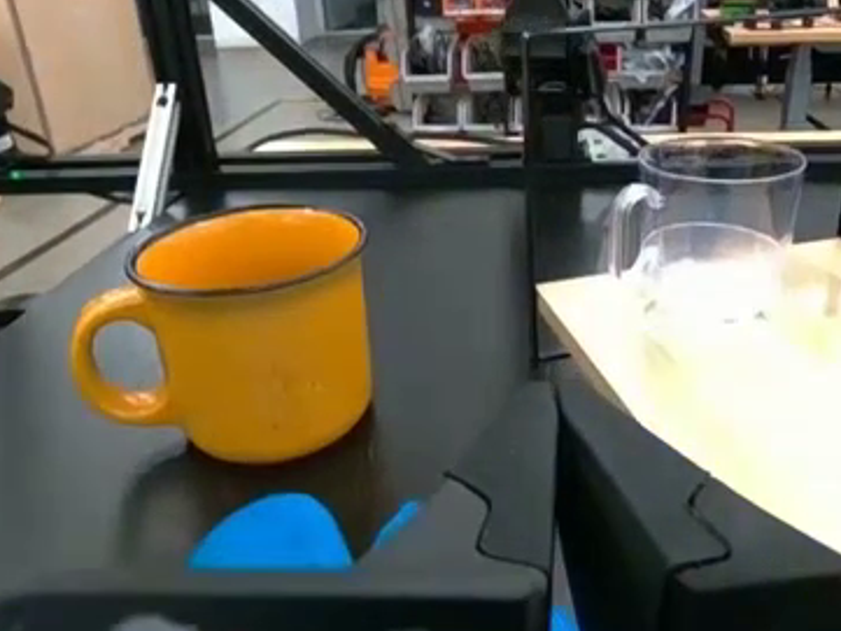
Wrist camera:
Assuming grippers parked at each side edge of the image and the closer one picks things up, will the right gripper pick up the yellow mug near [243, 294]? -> No
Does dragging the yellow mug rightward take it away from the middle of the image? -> No
